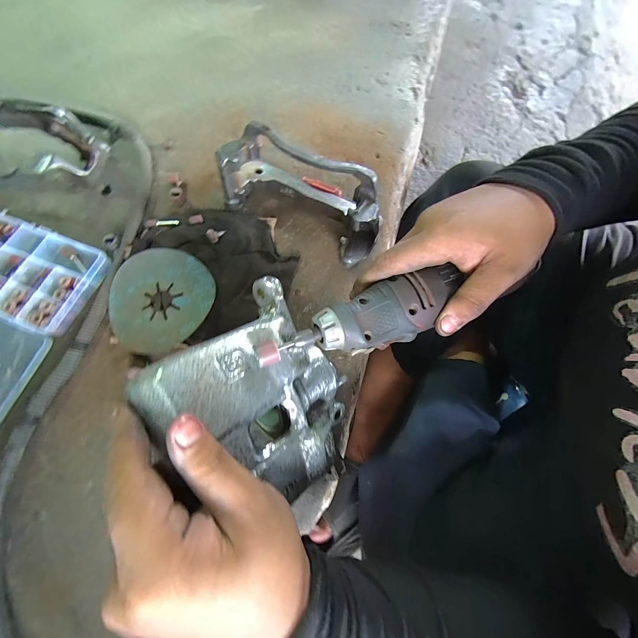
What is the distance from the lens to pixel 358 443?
39.4cm

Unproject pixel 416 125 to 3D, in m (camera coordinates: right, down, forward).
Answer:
(0.139, -0.276, 0.390)

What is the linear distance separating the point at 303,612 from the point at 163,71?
2.044ft

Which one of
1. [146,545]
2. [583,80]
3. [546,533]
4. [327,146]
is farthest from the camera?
[583,80]

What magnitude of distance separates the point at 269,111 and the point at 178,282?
282mm

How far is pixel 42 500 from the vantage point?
23.5cm

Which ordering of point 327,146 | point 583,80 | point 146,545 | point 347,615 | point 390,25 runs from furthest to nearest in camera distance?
point 583,80
point 390,25
point 327,146
point 347,615
point 146,545

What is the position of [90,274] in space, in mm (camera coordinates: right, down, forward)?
(-245, -47, 293)

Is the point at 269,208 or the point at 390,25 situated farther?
the point at 390,25

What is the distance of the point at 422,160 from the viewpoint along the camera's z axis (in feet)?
2.239

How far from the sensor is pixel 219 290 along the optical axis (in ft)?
0.956

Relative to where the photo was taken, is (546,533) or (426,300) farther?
(546,533)

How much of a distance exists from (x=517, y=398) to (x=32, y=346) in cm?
65.2

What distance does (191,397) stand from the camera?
0.466 feet

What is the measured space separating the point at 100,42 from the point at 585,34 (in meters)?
1.253

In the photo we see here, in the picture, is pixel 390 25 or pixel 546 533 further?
pixel 390 25

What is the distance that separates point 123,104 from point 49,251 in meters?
0.252

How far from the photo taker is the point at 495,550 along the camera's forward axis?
0.220 meters

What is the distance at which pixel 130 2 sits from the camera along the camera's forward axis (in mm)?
461

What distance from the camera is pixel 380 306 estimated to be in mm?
180

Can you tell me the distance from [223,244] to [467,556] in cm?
36.5

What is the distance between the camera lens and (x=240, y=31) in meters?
0.444

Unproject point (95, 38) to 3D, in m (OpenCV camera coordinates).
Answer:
(-0.349, -0.438, 0.429)
